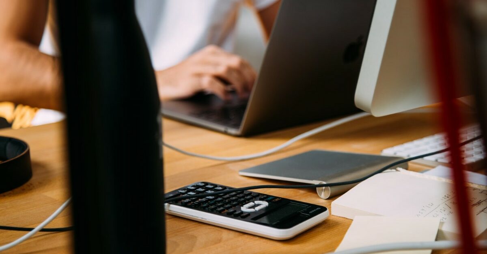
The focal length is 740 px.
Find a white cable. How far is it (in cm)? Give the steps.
Location: (278, 147)
Edges: (165, 146), (368, 115)
Apparent size = sqrt((368 - 165)^2 + (146 - 115)^2) = 205 px
True size: about 25.0 cm
Distance = focal length * true size / apparent size = 740 * 25.0 / 205 = 90.2 cm
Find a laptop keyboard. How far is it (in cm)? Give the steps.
Location: (224, 115)
Edges: (191, 115), (243, 114)
Apparent size = sqrt((243 - 191)^2 + (115 - 114)^2) = 52 px
True size: about 7.0 cm
Distance = focal length * true size / apparent size = 740 * 7.0 / 52 = 99.6 cm
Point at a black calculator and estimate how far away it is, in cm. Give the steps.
Location: (246, 211)
Edges: (166, 198), (325, 218)
Apparent size = sqrt((325 - 166)^2 + (218 - 198)^2) = 160 px
True size: about 13.9 cm
Distance = focal length * true size / apparent size = 740 * 13.9 / 160 = 64.3 cm
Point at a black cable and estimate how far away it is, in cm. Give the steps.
Location: (319, 186)
Edges: (166, 200), (480, 137)
Apparent size = sqrt((480 - 166)^2 + (200 - 137)^2) = 320 px
True size: about 31.2 cm
Distance = focal length * true size / apparent size = 740 * 31.2 / 320 = 72.2 cm
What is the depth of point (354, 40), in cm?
92.5
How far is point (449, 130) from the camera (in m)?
0.41
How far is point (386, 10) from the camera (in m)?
0.70
